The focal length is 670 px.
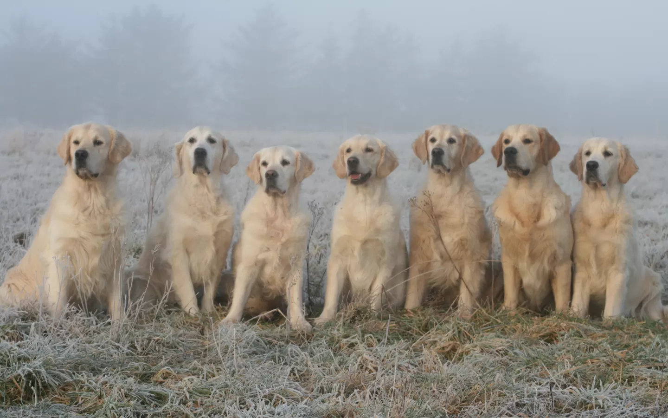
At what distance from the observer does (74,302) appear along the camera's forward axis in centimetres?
429

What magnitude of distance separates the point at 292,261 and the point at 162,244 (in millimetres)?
1011

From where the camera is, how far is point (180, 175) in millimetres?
4676

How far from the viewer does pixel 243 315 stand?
4.86m

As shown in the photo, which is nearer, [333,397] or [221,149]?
[333,397]

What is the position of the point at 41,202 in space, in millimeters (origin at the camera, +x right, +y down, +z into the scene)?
(-3009, -64, 6906)

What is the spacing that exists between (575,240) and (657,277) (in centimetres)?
84

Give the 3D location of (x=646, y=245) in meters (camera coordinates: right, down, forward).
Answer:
(2.91, 0.34, 6.25)

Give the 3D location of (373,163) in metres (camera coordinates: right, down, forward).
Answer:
(0.27, -0.31, 4.54)

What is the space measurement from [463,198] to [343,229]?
0.88 m

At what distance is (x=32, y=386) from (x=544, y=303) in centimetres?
349

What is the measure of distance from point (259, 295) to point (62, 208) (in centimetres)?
145

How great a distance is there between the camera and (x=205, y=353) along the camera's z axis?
3.77m

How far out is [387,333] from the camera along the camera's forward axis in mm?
3822

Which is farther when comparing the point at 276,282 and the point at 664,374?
the point at 276,282

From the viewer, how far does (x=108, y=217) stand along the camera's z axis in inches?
165

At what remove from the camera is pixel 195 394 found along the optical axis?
316cm

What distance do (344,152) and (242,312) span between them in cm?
129

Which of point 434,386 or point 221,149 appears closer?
point 434,386

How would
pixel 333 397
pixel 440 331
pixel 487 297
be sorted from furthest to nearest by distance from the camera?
pixel 487 297 > pixel 440 331 > pixel 333 397

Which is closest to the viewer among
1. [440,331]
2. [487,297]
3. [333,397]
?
[333,397]

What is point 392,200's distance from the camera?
4641 mm

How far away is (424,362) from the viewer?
359 centimetres
